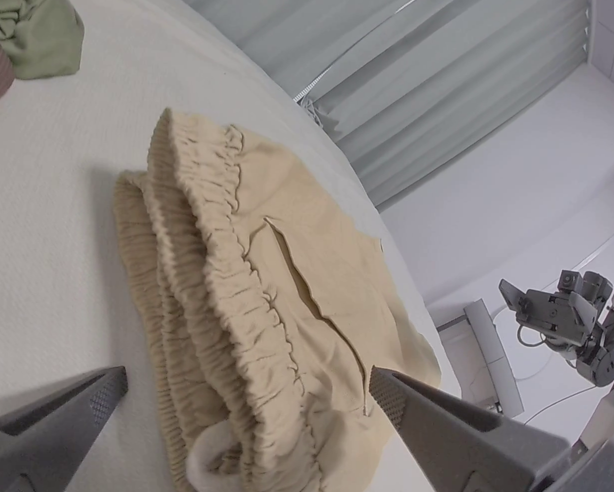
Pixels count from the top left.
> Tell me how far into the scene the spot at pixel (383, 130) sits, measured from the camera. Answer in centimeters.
160.6 centimeters
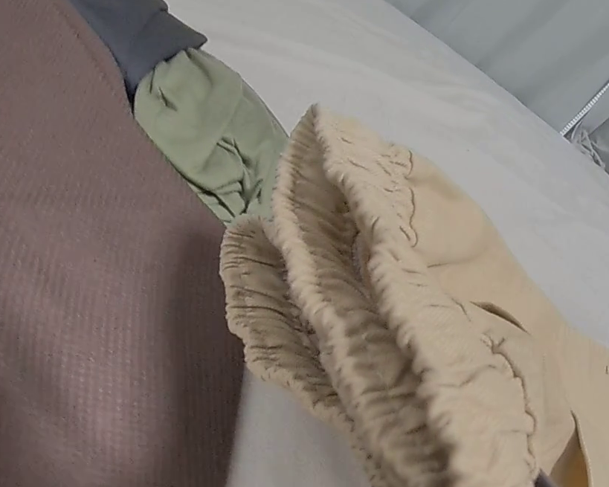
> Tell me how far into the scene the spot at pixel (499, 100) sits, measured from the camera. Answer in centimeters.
83.7 centimeters
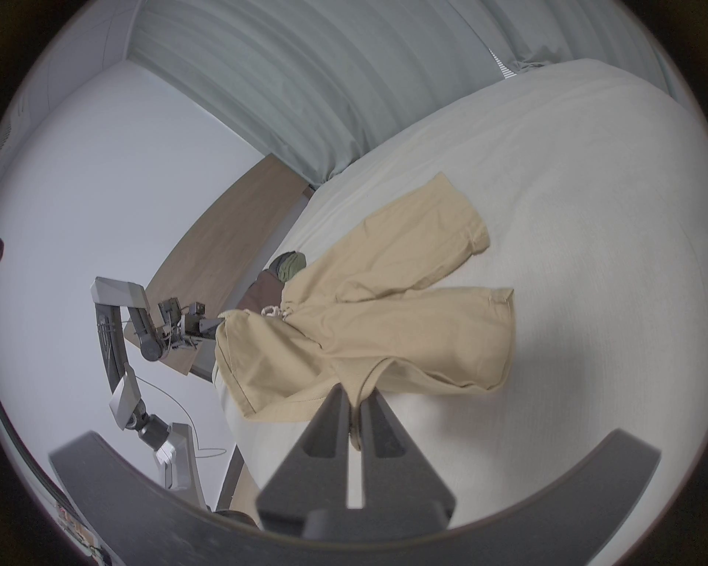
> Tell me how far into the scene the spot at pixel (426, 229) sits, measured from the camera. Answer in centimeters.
26.2 centimeters
